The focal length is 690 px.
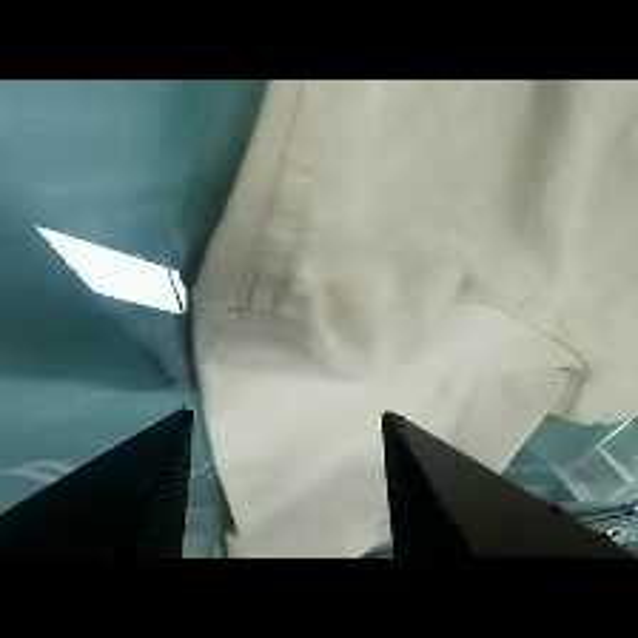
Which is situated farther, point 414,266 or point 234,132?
point 414,266

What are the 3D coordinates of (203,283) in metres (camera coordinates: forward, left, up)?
(0.163, 0.022, 0.011)

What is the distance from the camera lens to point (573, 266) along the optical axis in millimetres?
255

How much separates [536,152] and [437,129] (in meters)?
0.045

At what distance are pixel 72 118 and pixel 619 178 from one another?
0.185 metres

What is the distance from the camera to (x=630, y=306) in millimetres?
310

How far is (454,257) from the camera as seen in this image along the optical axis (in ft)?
0.678

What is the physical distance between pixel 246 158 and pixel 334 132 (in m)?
0.021

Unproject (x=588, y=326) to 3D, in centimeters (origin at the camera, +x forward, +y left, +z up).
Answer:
(30.1, -12.8, 0.2)

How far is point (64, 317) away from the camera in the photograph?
148 mm

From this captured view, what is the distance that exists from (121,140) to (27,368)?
6.0cm

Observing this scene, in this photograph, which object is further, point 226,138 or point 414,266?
point 414,266

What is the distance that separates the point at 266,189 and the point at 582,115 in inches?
4.00

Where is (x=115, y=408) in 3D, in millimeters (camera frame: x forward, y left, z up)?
(179, 48, -21)

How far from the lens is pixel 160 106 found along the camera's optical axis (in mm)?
124

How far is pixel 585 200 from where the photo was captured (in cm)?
22.7

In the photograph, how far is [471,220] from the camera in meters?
0.202

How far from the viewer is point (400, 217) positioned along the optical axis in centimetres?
18.3

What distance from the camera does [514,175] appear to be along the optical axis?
7.79 inches

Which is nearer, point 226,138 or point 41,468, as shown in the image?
point 226,138

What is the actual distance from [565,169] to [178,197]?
0.128 metres
